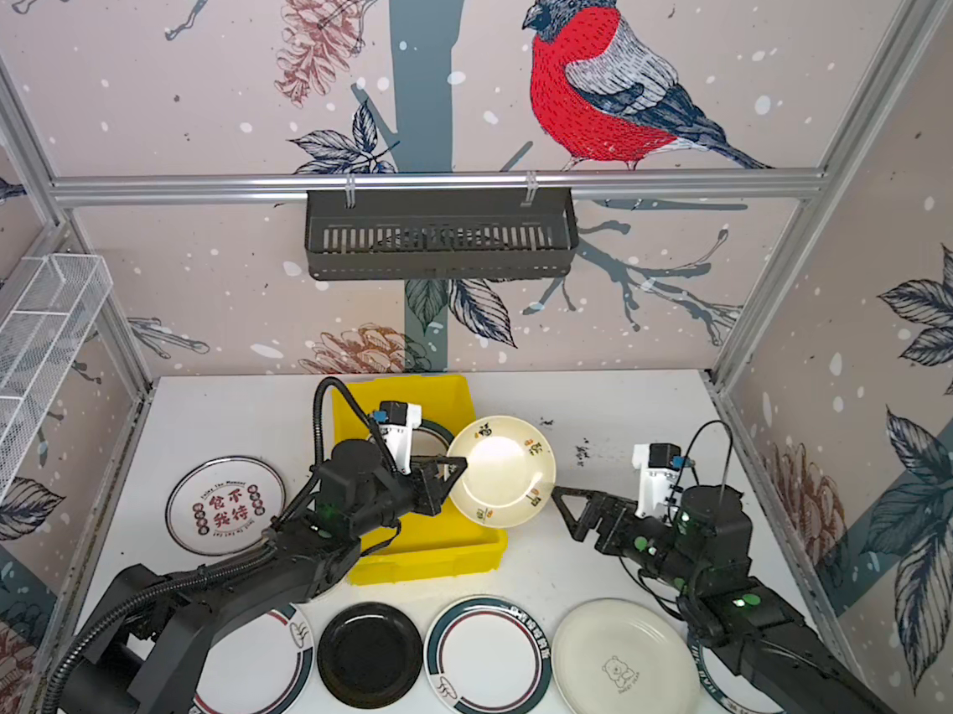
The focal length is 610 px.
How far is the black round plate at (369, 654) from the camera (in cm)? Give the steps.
Edge pixels: (338, 612), (400, 696)
True size ~ 15.1 cm
Size in pixels = sqrt((400 - 338)**2 + (696 - 612)**2) = 104 px
Depth = focal length * true size / size in pixels = 610 * 15.1 / 104 = 88.6 cm
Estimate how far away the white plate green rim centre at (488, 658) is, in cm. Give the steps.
Edge pixels: (430, 629), (545, 686)
True size ~ 17.6 cm
Size in pixels = sqrt((545 - 430)**2 + (686 - 629)**2) = 128 px
Depth = focal length * true size / size in pixels = 610 * 17.6 / 128 = 83.9 cm
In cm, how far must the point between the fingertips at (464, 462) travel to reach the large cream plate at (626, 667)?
37.4
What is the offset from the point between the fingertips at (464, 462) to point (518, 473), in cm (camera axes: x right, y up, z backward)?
7.4, -1.5, -0.1
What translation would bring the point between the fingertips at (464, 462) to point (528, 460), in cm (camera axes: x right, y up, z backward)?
8.9, 0.2, -0.9
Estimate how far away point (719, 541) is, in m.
0.60
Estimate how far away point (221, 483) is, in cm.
108.2
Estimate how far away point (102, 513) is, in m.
1.10
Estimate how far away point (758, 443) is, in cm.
118.5
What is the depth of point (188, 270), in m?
1.11
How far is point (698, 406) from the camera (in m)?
1.22
